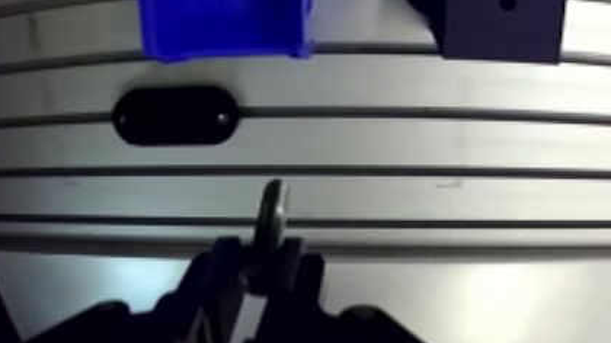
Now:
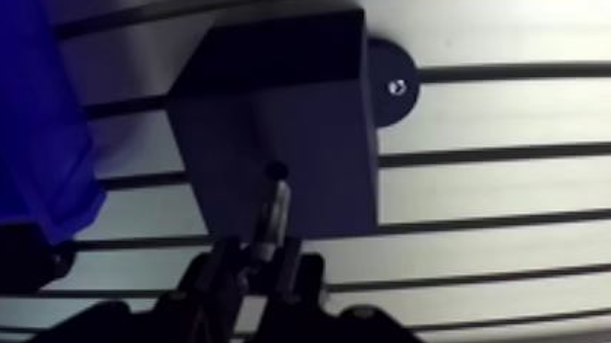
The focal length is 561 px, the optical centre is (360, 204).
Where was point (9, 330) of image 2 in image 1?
[112, 222]
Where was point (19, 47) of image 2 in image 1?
out of view
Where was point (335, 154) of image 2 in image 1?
out of view
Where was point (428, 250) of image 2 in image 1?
[546, 140]
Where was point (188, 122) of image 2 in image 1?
out of view
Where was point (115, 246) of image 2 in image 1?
[284, 115]
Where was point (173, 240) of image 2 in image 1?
[341, 113]
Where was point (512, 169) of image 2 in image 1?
out of view
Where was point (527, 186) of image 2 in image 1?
out of view
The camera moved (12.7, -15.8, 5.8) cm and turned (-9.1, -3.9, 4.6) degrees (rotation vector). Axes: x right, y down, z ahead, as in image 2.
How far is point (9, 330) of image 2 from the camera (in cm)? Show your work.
Same point in image 1: (112, 222)
Lens distortion: too large to triangulate
Depth by eye ≈ 42.7 cm
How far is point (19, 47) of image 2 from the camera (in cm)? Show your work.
Same point in image 1: out of view, so can't triangulate
Depth by eye ≈ 21.6 cm
